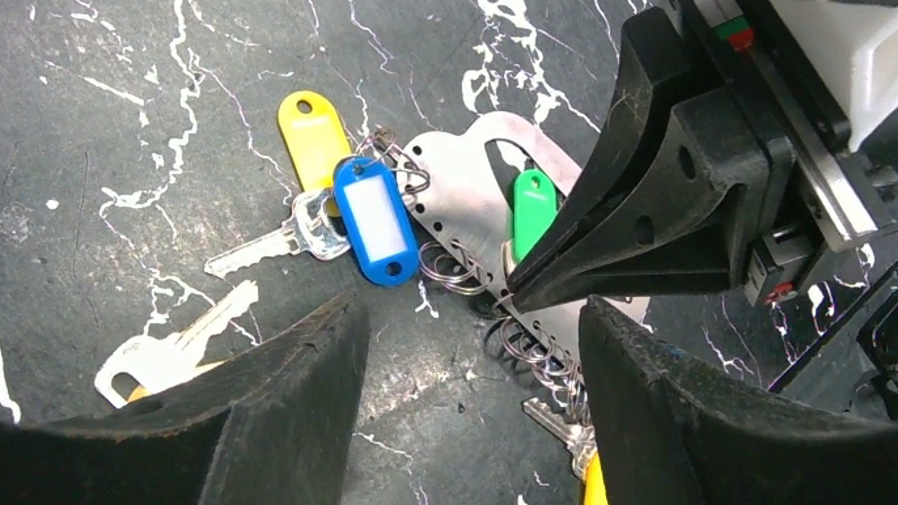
- required lateral move for the yellow-tagged key at pixel [312, 127]: left
- finger-to-metal plate at pixel [461, 208] gap (m): 0.092
- TCP to the yellow-tagged key at pixel [312, 127] along tool axis (m): 0.083
